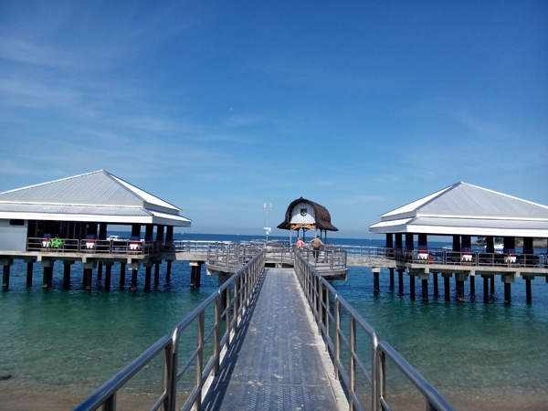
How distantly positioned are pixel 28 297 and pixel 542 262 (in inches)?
1197

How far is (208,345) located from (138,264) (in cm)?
1399

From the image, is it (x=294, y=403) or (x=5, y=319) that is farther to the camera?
(x=5, y=319)

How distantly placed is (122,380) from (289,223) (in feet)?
105

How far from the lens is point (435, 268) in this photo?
26.6 m

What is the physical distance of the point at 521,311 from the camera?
1037 inches

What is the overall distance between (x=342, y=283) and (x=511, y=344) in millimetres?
23359

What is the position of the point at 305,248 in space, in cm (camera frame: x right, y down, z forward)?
(184, 253, 2619)

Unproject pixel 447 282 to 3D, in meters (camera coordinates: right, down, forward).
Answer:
(11.51, 5.11, 29.66)

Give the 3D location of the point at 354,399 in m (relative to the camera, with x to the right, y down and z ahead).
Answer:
(0.84, 2.03, 4.68)

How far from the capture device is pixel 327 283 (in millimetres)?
7859

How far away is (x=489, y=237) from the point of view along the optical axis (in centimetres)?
2941

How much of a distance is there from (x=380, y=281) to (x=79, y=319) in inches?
1278

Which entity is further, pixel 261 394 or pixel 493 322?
pixel 493 322

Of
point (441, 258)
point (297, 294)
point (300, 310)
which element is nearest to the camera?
point (300, 310)

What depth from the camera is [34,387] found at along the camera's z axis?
1140 cm

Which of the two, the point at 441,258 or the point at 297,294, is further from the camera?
the point at 441,258

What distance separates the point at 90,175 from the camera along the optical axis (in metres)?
34.2

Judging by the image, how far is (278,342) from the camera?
8234 mm

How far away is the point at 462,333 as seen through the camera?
1980 centimetres

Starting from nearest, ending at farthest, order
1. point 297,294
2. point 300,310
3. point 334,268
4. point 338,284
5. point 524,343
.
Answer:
1. point 300,310
2. point 297,294
3. point 524,343
4. point 334,268
5. point 338,284

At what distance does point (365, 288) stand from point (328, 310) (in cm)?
3174

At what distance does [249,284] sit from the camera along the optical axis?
12.9m
